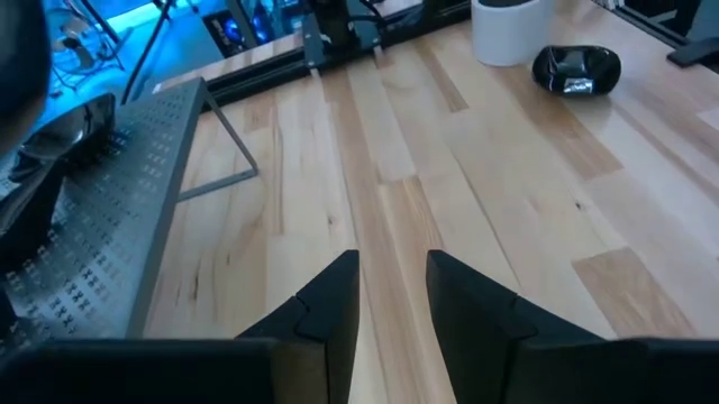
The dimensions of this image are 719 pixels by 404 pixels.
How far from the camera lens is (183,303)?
1.209 feet

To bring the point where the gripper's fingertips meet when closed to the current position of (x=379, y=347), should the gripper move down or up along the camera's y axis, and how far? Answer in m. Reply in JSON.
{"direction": "down", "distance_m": 0.093}

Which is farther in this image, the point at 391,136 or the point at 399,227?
the point at 391,136

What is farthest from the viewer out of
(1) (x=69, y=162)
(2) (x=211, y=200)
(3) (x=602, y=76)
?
(2) (x=211, y=200)

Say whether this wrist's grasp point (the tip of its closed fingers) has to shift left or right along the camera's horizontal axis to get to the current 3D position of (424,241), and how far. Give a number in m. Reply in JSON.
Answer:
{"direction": "right", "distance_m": 0.047}

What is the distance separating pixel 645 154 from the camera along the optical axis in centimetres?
32.9

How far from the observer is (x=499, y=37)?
1.463 ft

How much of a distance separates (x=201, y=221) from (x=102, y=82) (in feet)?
12.242

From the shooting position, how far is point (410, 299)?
30.5 cm

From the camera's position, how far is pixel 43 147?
30.8 centimetres

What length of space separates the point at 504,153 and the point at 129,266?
1.126 feet

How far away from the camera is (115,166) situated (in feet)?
1.006

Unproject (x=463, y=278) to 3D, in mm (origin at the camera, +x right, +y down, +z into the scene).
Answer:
(23, 17, 84)

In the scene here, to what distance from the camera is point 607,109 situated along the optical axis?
14.81 inches

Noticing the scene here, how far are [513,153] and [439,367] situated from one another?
8.95 inches

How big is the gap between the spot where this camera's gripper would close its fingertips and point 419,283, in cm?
21.1

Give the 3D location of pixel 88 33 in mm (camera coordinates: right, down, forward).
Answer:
(-2603, -1644, 3421)

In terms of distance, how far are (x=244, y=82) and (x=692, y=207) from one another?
0.602 meters

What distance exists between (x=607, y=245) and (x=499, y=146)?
145mm

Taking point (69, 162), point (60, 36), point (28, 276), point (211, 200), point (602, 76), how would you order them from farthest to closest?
point (60, 36), point (211, 200), point (602, 76), point (69, 162), point (28, 276)

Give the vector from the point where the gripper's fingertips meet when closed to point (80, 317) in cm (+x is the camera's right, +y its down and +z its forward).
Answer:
(-17.1, 4.5, 9.6)

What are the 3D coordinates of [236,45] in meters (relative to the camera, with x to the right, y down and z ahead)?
(-0.798, -1.021, 2.300)

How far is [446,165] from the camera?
15.30 inches

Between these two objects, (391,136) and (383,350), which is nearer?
(383,350)

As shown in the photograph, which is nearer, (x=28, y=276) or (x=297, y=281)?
(x=28, y=276)

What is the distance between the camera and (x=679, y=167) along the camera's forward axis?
31.2cm

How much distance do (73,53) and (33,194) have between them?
4206mm
